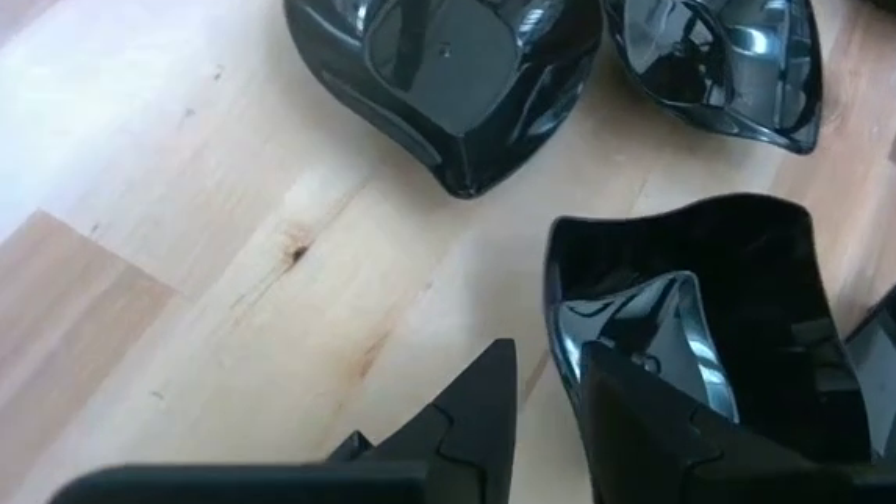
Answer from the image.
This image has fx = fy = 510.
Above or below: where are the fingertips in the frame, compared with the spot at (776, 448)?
Above.

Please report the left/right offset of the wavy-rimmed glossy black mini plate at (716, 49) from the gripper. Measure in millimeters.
Right by 64 mm.

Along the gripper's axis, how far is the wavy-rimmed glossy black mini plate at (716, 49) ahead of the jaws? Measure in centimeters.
Approx. 9.4 cm.

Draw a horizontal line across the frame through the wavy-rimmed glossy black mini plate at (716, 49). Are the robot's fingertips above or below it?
Below.

